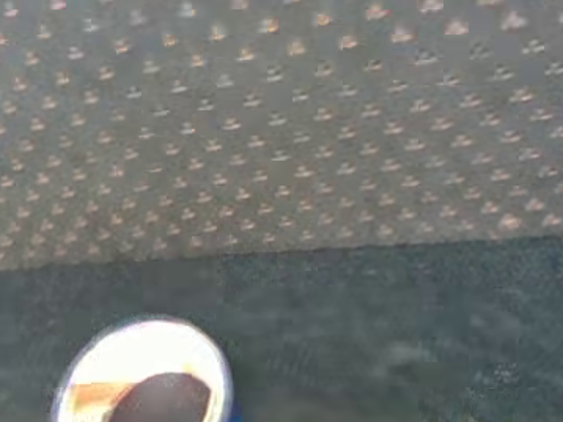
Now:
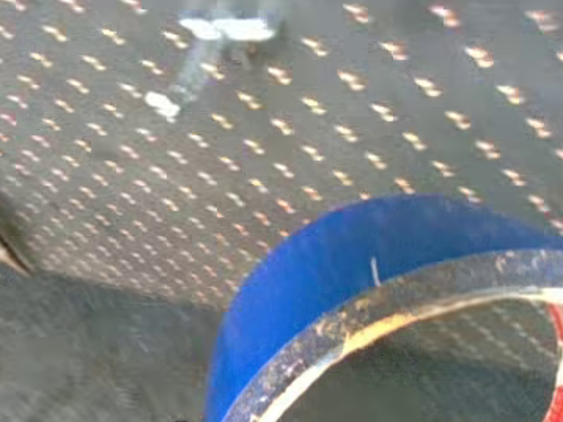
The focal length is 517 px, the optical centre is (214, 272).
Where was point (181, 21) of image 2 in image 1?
out of view
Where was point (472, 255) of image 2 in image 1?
moved
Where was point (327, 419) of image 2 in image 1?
[80, 331]
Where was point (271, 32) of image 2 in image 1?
out of view
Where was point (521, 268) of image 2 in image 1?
moved
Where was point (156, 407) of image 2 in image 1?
out of view
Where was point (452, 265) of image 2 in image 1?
moved
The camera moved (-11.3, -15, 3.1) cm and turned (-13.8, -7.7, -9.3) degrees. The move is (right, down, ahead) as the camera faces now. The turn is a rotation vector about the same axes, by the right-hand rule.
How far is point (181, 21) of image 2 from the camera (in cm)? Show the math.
Match in image 1: out of view, so can't triangulate
Depth ~ 18.2 cm
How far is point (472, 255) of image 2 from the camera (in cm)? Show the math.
Match in image 1: it moved, so can't triangulate
Depth ~ 6.4 cm
